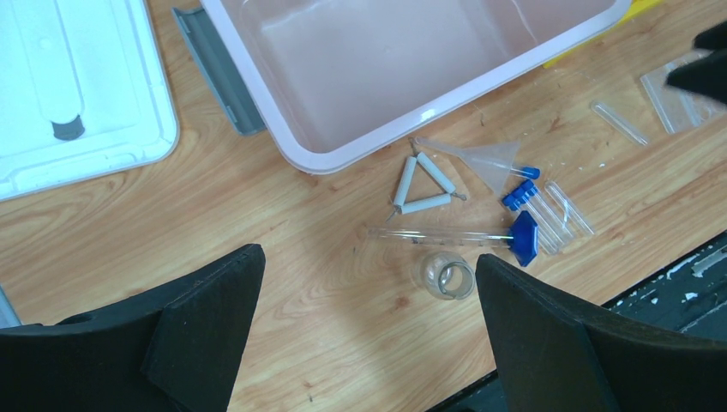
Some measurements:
In 'from the camera, the white lid at (81, 72) is on the ___ of the funnel at (488, 159)', which option is incorrect, right or left?
a) right
b) left
Answer: a)
Trimming the picture strip by strip from its bottom, does the white lid at (81, 72) survive longer than the funnel at (488, 159)?
a) no
b) yes
Answer: b)
To correct an aim that landed on the funnel at (488, 159) when the white lid at (81, 72) was the target, which way in the image should it move, left or right?
a) left
b) right
Answer: a)
